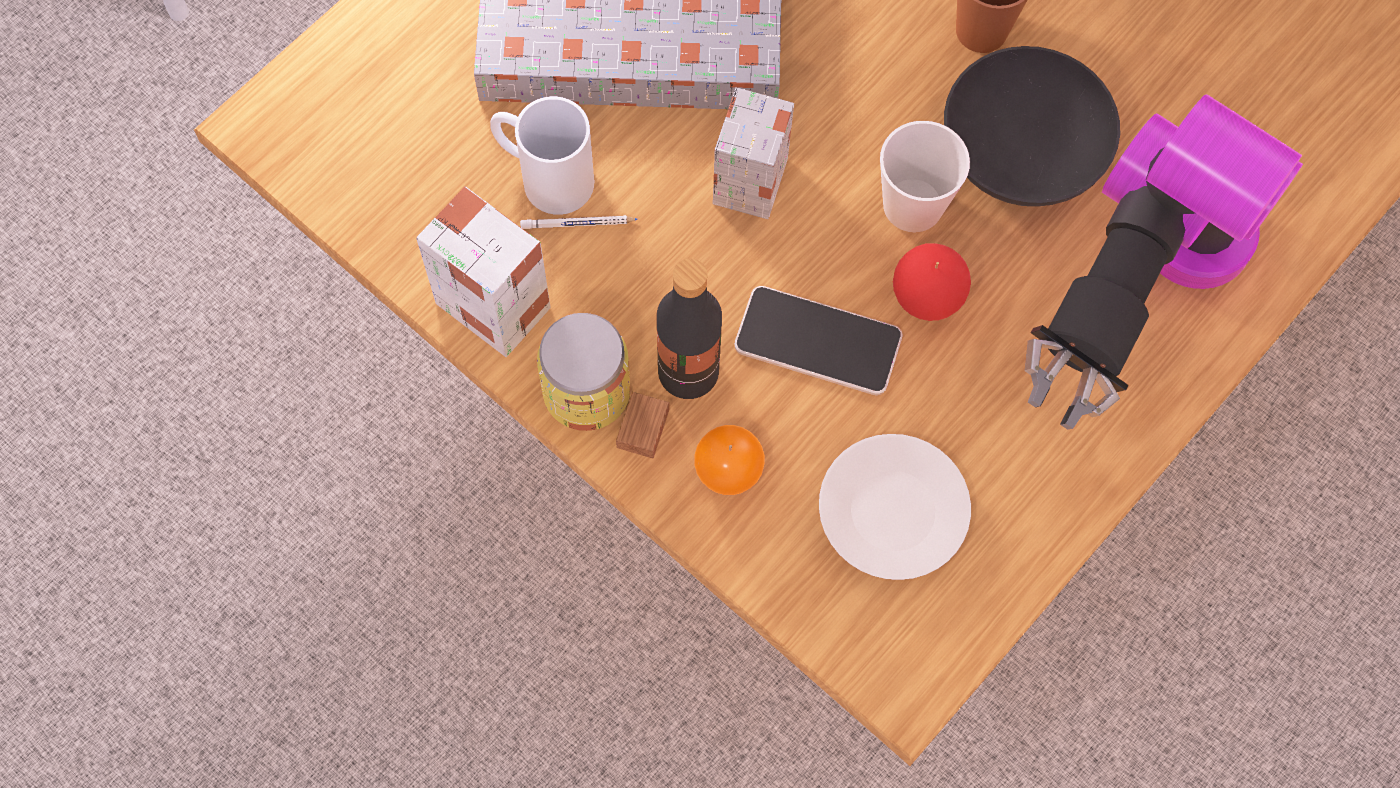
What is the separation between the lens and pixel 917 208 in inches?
73.00

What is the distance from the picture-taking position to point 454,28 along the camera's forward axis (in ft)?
6.570

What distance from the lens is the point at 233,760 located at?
92.71 inches

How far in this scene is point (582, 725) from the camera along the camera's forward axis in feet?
7.792

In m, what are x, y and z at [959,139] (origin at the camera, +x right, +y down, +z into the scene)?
(0.252, -0.247, 1.854)

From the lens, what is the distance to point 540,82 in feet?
6.341

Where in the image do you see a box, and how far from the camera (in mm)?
(485, 271), 1737 mm

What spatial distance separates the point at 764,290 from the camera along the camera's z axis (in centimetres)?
189.3

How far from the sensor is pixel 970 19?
6.366 feet

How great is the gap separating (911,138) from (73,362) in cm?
124.6

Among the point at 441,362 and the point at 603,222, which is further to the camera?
the point at 441,362

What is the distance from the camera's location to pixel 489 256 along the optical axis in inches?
68.59

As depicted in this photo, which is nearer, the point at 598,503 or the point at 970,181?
the point at 970,181

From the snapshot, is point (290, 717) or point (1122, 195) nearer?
point (1122, 195)

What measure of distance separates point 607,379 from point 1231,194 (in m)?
0.574

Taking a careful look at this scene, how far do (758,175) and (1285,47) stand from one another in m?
0.600

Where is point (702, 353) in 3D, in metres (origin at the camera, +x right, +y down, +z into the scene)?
(0.002, -0.037, 1.755)

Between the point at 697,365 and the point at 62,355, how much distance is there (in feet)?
3.728

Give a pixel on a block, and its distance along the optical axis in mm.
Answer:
(642, 425), 1826 mm
